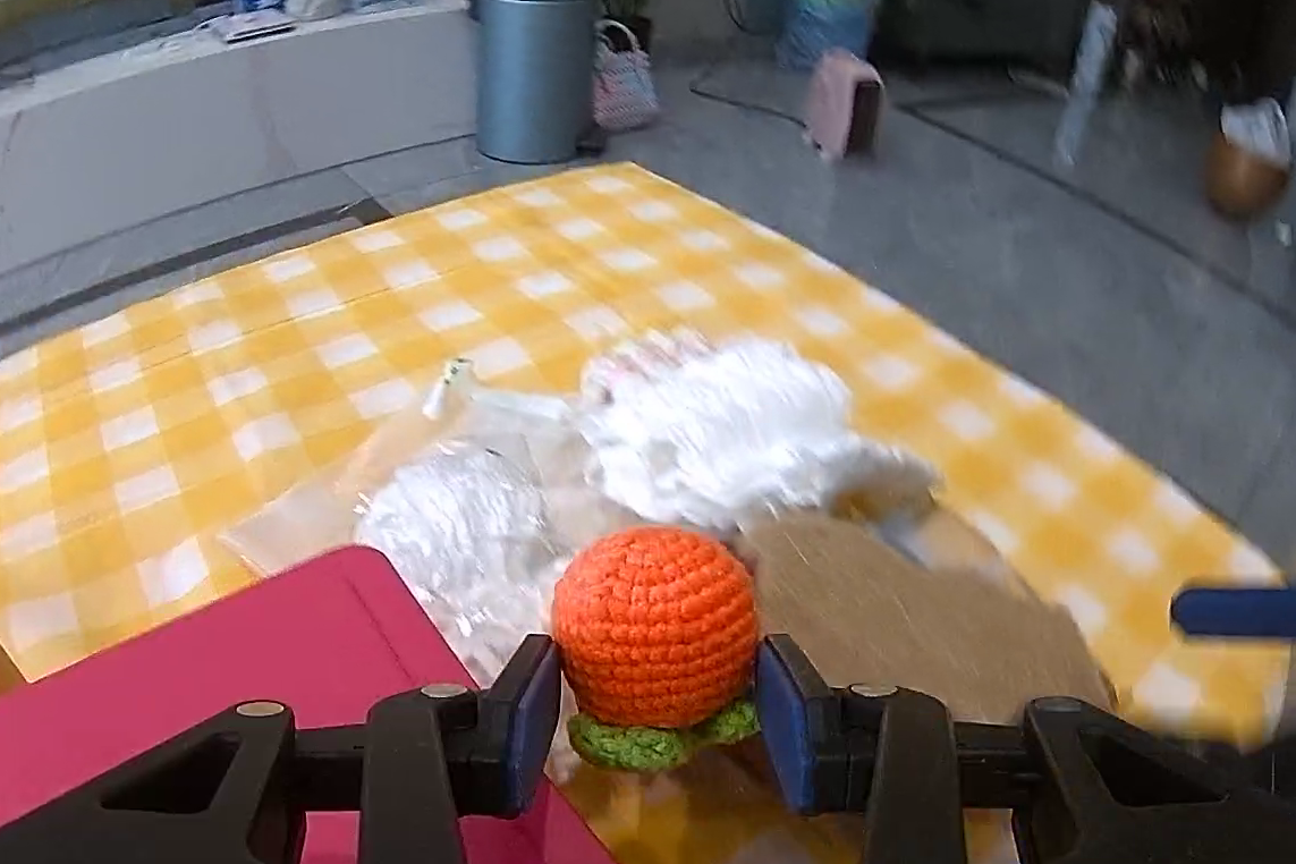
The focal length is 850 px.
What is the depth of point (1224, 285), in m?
1.72
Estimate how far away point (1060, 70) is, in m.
3.22
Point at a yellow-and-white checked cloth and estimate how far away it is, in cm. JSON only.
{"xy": [81, 472], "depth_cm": 32.9}
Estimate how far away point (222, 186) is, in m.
1.45
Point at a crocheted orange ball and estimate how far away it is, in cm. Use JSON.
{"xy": [653, 616], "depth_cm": 13.3}
